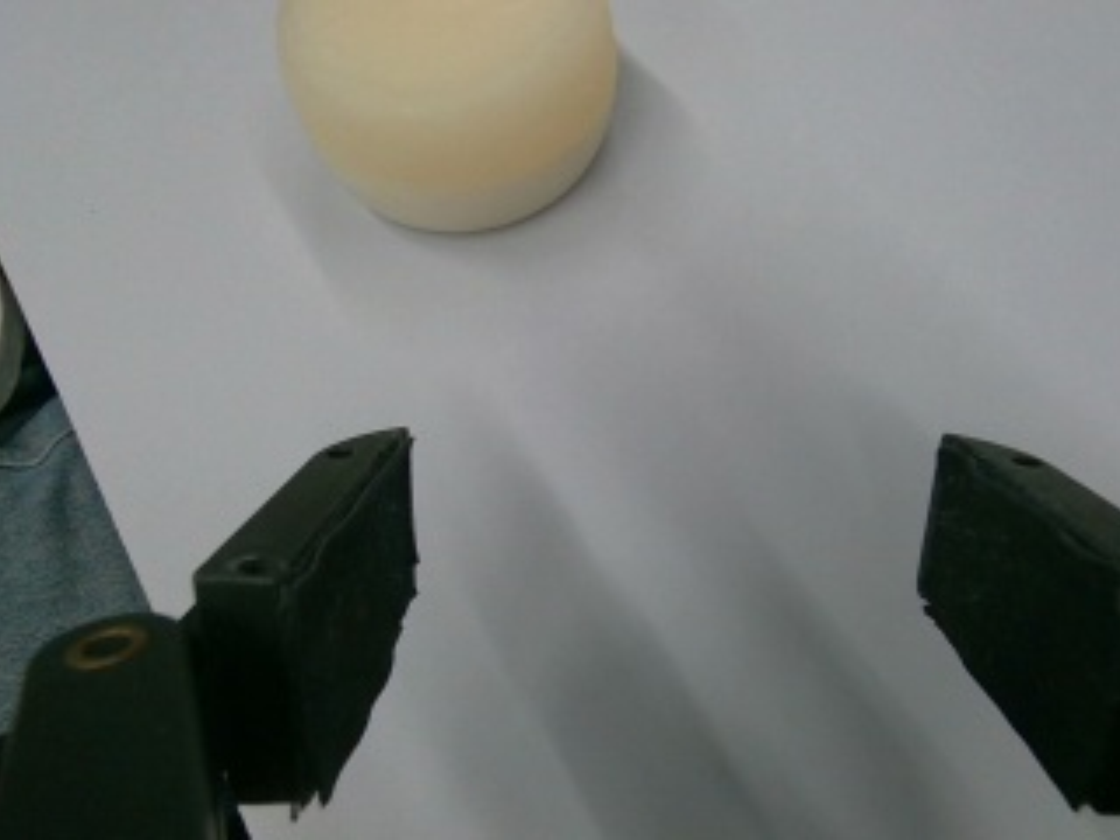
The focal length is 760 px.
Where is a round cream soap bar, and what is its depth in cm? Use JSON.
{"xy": [453, 92], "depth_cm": 13.2}
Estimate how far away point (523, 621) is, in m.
0.129
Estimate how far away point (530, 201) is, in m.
0.152
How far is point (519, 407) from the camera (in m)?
0.144
